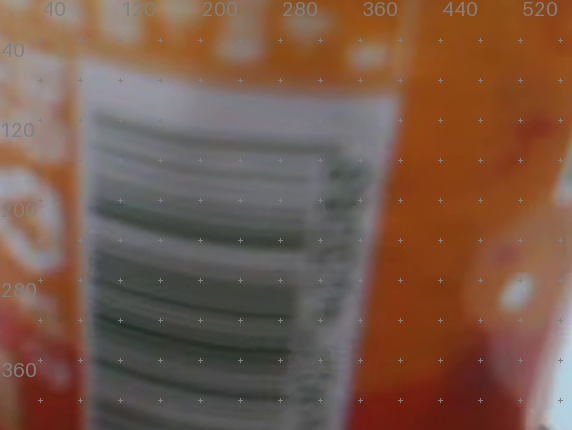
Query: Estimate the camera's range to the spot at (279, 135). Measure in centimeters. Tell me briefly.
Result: About 5.1 centimetres from the camera.
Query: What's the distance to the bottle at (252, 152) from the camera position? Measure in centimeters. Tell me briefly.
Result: Roughly 5.1 centimetres from the viewpoint.
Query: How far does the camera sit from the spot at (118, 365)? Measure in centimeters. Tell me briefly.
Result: Looks like 6.1 centimetres.
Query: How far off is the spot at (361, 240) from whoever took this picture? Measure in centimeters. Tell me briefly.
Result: 5.6 centimetres from the camera.
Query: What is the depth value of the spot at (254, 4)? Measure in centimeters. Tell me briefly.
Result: Approximately 4.7 centimetres.
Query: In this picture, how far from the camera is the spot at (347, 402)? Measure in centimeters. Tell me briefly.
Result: Roughly 6.2 centimetres.
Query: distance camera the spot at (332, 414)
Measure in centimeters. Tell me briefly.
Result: 6.2 centimetres or so.
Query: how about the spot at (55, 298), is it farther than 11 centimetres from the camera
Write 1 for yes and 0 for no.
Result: 0
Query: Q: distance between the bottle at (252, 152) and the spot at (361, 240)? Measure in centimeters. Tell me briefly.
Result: Roughly 0.8 centimetres.
